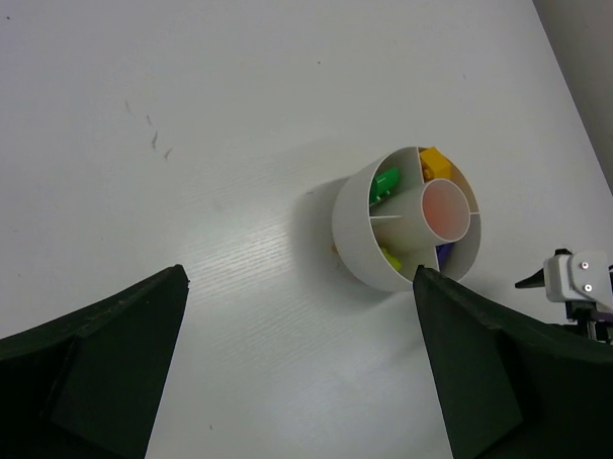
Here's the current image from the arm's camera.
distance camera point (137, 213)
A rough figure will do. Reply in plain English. About 369 mm.
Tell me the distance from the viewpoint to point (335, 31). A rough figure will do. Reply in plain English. Looks like 512 mm.
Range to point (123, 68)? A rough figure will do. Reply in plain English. 389 mm from the camera.
